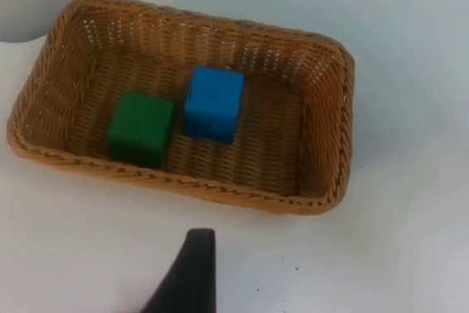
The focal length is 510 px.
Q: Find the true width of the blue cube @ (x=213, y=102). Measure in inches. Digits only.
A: 1.9
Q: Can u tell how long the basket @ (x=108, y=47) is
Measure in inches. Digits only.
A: 11.5
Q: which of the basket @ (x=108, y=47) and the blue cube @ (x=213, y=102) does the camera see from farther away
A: basket
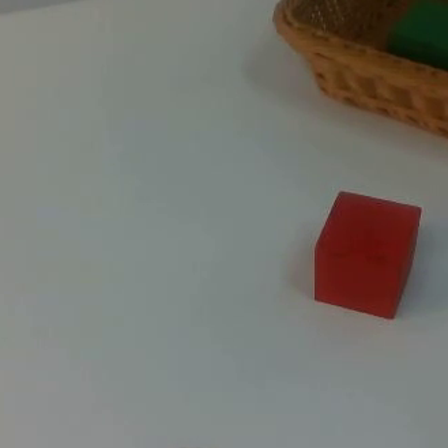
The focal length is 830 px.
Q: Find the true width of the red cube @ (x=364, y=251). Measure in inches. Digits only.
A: 2.1
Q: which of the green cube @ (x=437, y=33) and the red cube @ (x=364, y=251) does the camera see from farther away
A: green cube
